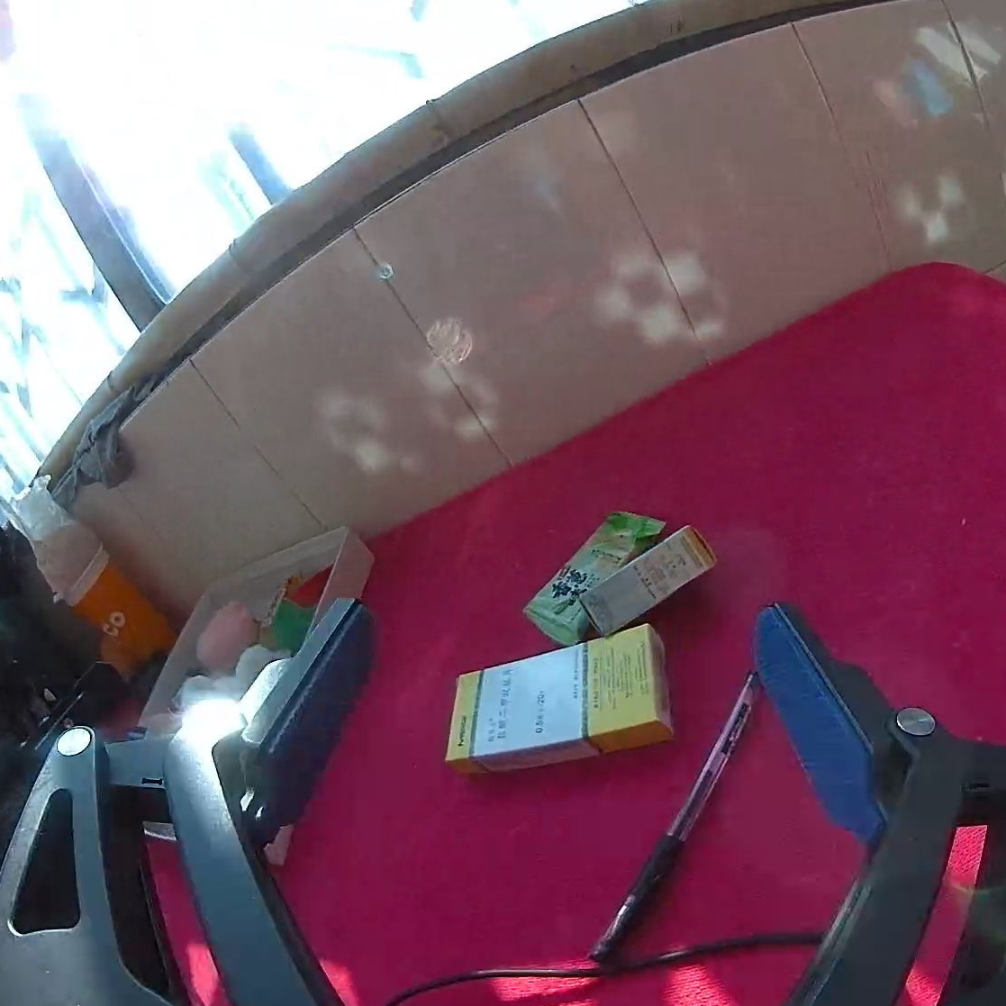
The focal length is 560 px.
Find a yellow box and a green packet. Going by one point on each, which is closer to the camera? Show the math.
Yellow box: pixel (598, 696), depth ~ 24.4 cm
Green packet: pixel (623, 533), depth ~ 34.5 cm
Comparison: 24.4 < 34.5
Closer: yellow box
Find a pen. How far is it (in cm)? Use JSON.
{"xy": [638, 900], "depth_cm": 17.0}
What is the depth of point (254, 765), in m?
0.063
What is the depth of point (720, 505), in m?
0.335
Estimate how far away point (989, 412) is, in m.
0.264
